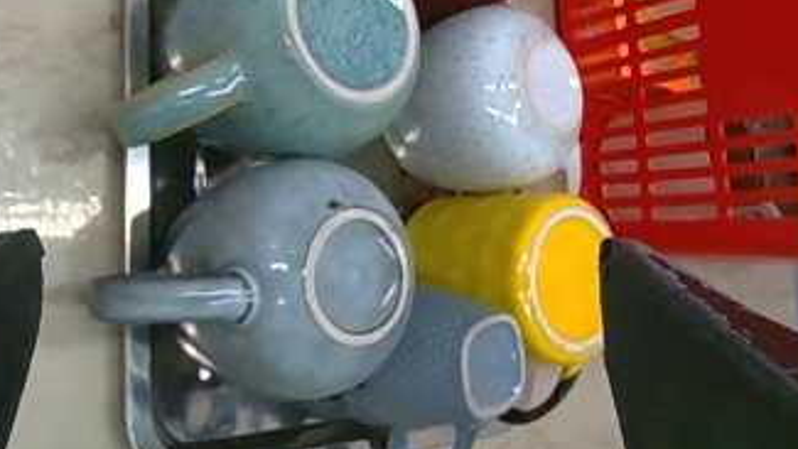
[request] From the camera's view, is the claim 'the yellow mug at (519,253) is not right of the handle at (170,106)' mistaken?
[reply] Yes
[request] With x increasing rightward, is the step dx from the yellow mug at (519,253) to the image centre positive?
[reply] No
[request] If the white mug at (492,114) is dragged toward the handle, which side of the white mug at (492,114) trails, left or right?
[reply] Right
